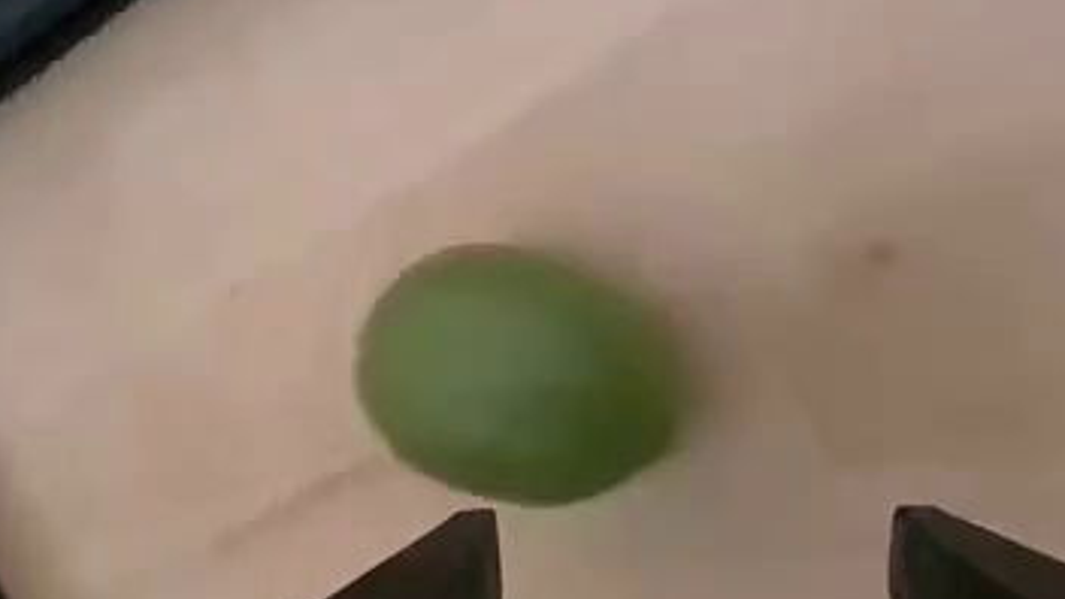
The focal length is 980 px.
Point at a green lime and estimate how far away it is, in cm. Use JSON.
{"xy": [521, 373], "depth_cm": 16.3}
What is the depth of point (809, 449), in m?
0.197
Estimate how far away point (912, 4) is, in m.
0.177
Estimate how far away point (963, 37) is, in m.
0.176
